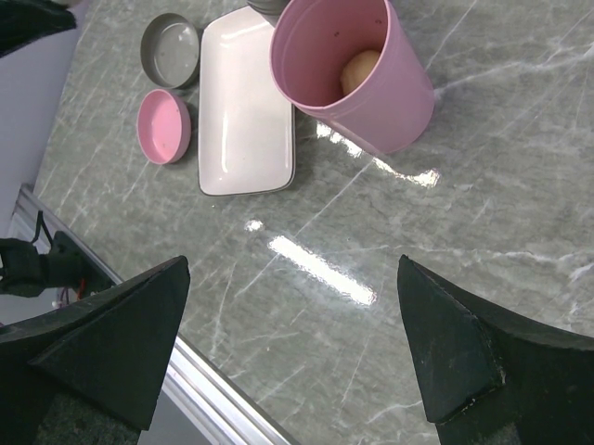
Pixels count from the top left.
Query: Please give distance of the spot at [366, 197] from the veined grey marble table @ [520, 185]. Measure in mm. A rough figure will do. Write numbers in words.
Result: One hundred fifty-three millimetres.
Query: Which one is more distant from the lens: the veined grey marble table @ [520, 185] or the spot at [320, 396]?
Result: The spot at [320, 396].
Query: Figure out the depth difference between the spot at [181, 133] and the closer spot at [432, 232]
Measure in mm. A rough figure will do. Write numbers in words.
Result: One hundred forty-six millimetres.
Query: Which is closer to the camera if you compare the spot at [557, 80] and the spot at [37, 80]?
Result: The spot at [557, 80].
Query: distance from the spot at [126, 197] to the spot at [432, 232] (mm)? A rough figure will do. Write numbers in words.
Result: Five hundred thirteen millimetres.
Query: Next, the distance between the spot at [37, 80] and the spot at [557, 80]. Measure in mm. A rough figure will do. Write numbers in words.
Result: Eight hundred ninety-nine millimetres.
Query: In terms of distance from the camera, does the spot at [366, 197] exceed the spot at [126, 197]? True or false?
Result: False.
